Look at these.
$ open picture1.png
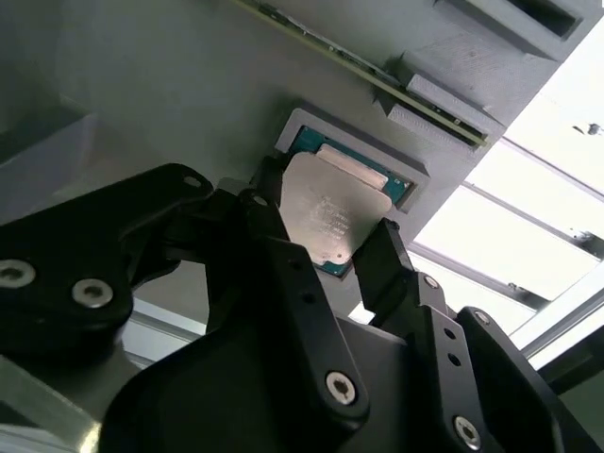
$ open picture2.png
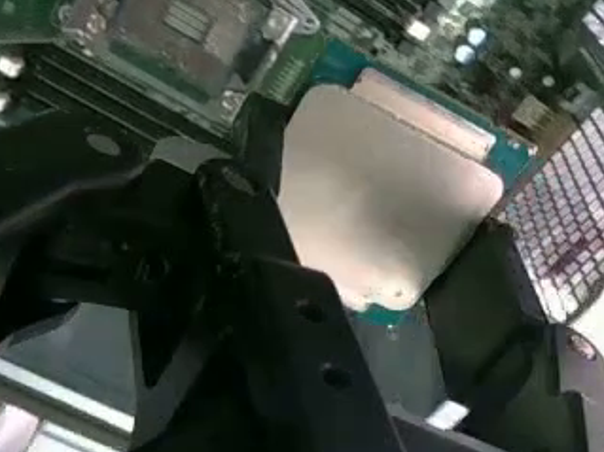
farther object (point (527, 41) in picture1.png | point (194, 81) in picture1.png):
point (194, 81) in picture1.png
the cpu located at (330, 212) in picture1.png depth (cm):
14.4
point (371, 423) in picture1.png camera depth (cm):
6.5
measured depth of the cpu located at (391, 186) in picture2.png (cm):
14.1
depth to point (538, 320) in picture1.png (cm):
20.0
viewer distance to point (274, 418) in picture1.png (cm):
6.1
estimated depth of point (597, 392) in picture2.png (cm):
10.7
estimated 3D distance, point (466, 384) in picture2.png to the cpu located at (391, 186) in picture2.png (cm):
3.9
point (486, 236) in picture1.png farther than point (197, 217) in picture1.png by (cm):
7.1
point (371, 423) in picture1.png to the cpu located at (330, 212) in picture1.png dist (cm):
8.8
